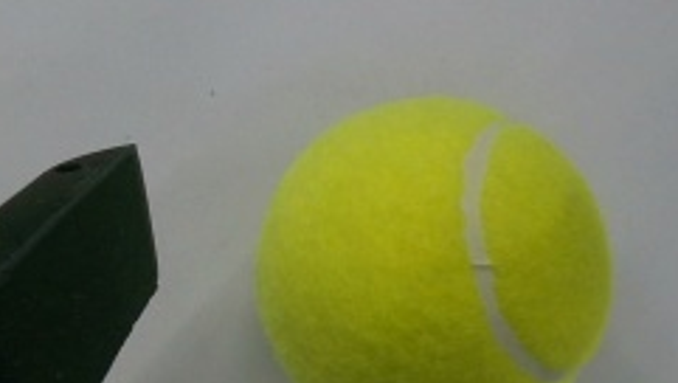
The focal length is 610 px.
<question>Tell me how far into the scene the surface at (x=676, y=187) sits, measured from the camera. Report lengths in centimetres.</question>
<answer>Maybe 16.1 centimetres.</answer>
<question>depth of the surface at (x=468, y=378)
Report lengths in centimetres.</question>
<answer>About 8.5 centimetres.</answer>
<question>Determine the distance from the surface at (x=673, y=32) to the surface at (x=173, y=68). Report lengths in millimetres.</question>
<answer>Around 144 millimetres.</answer>
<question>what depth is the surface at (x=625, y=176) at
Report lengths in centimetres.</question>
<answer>Close to 16.1 centimetres.</answer>
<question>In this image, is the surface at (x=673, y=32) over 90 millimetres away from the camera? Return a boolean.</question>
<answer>True</answer>
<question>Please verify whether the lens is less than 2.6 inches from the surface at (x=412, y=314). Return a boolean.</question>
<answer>False</answer>
